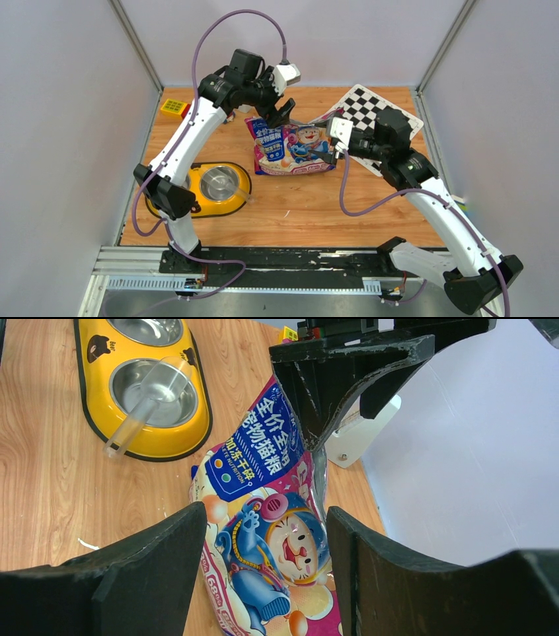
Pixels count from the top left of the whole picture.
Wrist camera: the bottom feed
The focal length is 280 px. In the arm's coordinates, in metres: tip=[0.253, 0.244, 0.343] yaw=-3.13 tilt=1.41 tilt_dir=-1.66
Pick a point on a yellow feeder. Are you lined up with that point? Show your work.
Yellow feeder: pixel (92, 392)
Where the gripper would land if it went straight down: (153, 586)
Error right in the picture ≈ -0.152 m
Error up in the picture ≈ 0.272 m
Picture right, in the arm's axes = (cos(yaw), sin(yaw)) = (cos(-3.13), sin(-3.13)) = (-1.000, -0.012)
Picture up, in the arm's axes = (-sin(yaw), cos(yaw)) = (0.012, -1.000)
Move = error right * picture right + error up * picture up = -0.152 * (-1.000, -0.012) + 0.272 * (0.012, -1.000) = (0.155, -0.270) m
New position = tip + move = (0.253, 0.244) + (0.155, -0.270) = (0.408, -0.026) m
Length of the move = sqrt(0.155^2 + (-0.270)^2) = 0.311 m
Lined up (within 0.02 m)? 0.311 >= 0.02, so no
